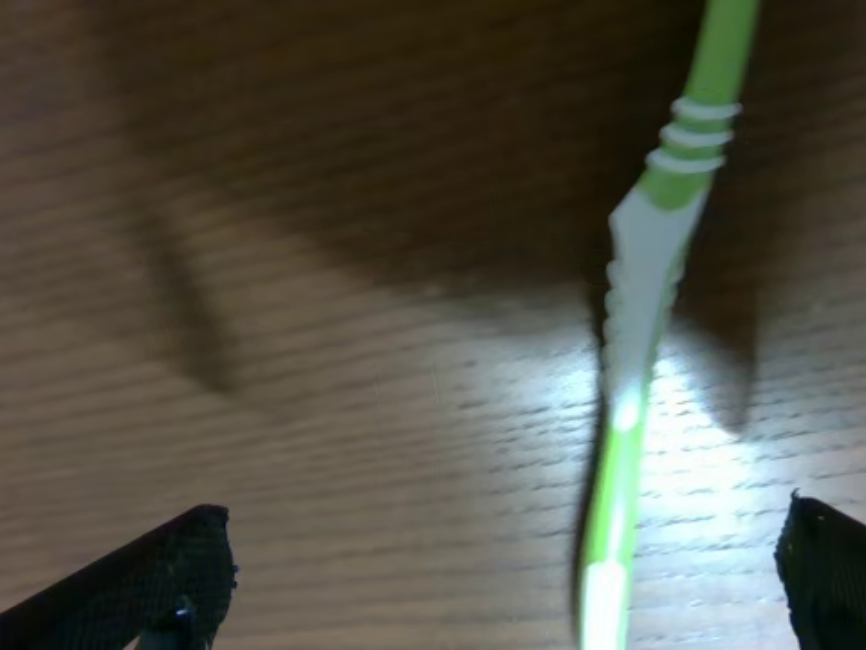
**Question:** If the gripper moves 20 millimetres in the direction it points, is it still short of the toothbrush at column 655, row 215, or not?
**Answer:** No

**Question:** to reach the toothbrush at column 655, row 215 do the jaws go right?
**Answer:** Yes

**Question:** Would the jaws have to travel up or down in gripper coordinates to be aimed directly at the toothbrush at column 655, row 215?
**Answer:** Up

